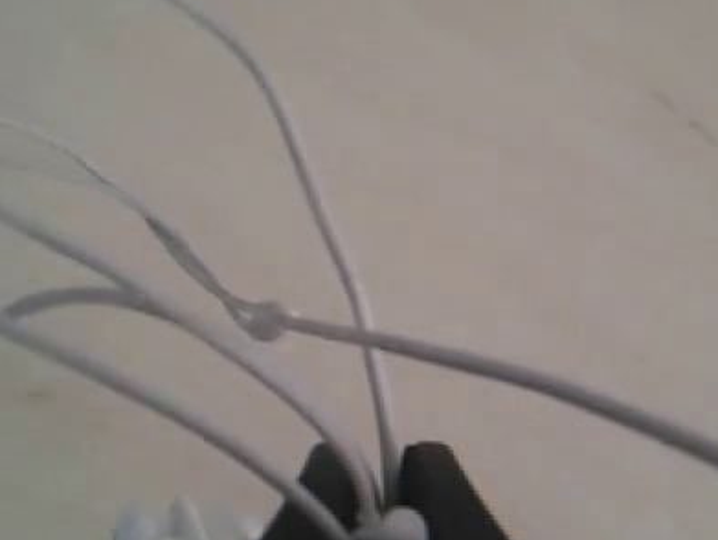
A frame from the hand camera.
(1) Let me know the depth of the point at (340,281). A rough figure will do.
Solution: 31 centimeters
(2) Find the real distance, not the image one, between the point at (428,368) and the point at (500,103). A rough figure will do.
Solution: 10 centimeters
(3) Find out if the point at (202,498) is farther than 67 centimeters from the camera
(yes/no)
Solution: No
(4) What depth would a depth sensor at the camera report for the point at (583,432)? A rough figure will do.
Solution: 32 centimeters
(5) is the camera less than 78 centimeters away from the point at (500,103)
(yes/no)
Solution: Yes
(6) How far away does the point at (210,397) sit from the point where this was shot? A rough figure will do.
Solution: 29 centimeters
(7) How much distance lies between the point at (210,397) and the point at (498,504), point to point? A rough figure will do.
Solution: 10 centimeters
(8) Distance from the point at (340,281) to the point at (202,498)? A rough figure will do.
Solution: 8 centimeters
